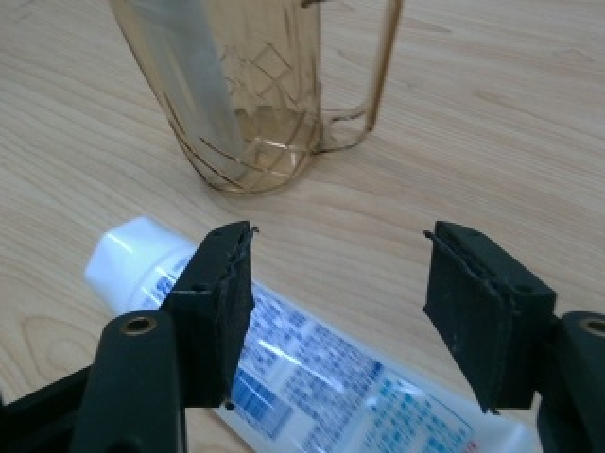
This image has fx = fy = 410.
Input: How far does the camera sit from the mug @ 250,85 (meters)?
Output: Approx. 0.16 m.
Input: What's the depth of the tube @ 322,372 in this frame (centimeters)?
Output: Approx. 13 cm.
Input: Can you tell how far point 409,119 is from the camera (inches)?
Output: Approx. 9 in.
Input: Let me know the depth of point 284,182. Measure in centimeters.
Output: Approx. 20 cm.
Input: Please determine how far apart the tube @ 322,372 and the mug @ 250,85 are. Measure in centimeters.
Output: Approx. 11 cm.
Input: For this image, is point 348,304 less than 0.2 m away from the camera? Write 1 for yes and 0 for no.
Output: 1
